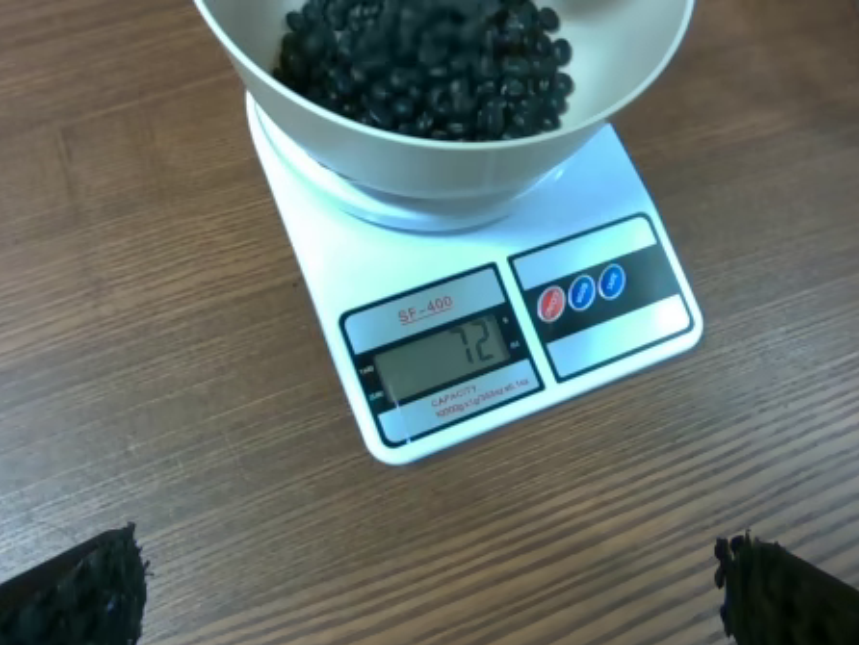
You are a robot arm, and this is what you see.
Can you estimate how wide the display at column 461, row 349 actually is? 0.020 metres
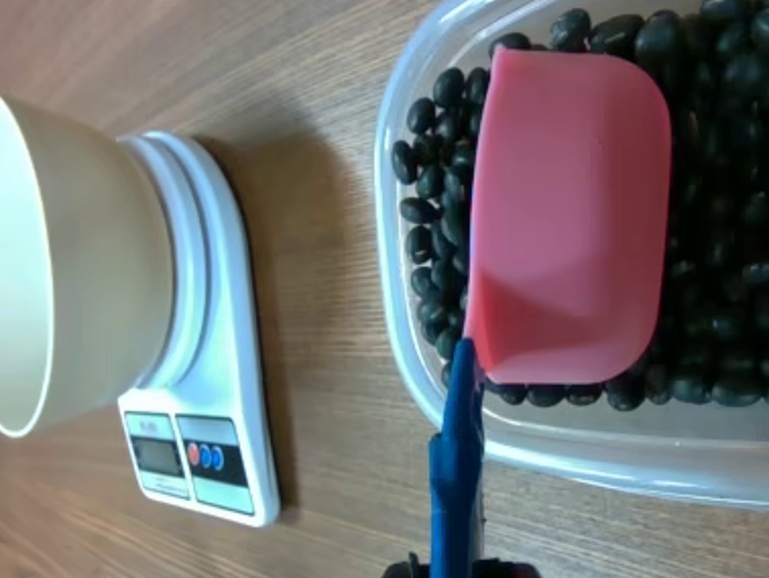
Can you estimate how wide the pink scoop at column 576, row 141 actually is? 0.039 metres
